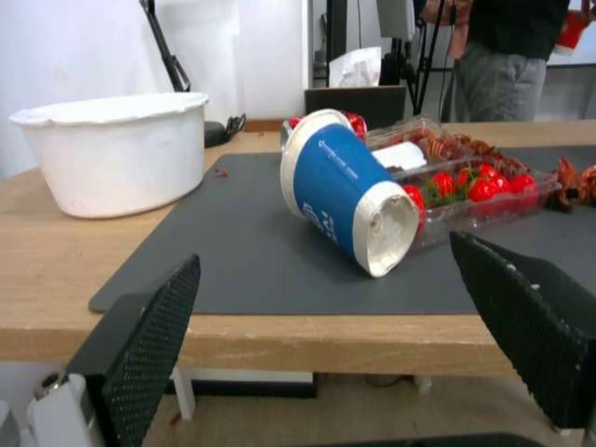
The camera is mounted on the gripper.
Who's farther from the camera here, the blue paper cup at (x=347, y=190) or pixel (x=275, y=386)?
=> pixel (x=275, y=386)
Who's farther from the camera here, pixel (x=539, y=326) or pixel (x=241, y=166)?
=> pixel (x=241, y=166)
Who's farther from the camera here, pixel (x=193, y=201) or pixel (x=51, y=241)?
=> pixel (x=193, y=201)
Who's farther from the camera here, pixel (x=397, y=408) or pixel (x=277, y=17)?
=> pixel (x=397, y=408)
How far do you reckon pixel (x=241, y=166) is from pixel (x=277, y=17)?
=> about 14.1 inches
